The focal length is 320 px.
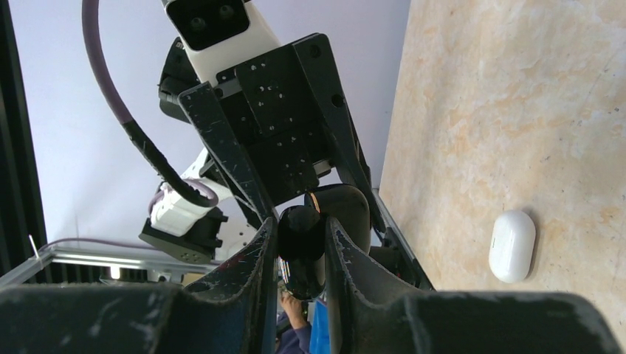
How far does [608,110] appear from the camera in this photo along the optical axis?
22.3cm

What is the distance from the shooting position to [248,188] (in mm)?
183

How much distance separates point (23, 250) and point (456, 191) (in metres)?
2.75

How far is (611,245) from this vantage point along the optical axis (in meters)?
0.21

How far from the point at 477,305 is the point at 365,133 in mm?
820

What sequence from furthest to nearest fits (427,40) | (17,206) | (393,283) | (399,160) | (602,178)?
1. (17,206)
2. (399,160)
3. (427,40)
4. (602,178)
5. (393,283)

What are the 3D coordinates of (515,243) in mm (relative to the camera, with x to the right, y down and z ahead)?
(178, 57, 278)

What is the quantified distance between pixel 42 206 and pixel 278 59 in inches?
41.37

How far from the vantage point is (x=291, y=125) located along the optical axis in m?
0.21

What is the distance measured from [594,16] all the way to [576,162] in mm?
112

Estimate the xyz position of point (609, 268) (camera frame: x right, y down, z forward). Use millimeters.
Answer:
(200, 60, 213)

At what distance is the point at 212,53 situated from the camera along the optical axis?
0.666 feet

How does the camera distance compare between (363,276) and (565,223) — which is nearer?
(363,276)

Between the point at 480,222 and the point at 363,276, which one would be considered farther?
the point at 480,222

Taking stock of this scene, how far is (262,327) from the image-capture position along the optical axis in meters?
0.08

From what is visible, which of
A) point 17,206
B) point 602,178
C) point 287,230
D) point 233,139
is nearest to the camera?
point 287,230

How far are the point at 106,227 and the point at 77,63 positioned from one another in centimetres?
45.5

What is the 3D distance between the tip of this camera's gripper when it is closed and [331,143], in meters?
0.07

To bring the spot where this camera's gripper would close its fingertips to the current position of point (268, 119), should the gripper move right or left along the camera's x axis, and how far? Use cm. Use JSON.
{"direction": "left", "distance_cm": 2.5}

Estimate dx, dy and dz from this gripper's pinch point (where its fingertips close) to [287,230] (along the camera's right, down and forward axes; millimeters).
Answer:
(-7, 1, -15)

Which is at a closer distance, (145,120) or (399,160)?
(399,160)

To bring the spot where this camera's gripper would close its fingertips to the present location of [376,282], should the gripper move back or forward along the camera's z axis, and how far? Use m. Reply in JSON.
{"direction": "back", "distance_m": 0.072}

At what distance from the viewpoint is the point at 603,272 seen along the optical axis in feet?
0.71

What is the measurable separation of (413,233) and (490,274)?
0.23 metres

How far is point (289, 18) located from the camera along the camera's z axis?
74.7cm

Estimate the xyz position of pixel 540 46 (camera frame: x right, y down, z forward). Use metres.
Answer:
(0.212, -0.124, 0.294)

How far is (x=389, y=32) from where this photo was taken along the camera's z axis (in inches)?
29.72
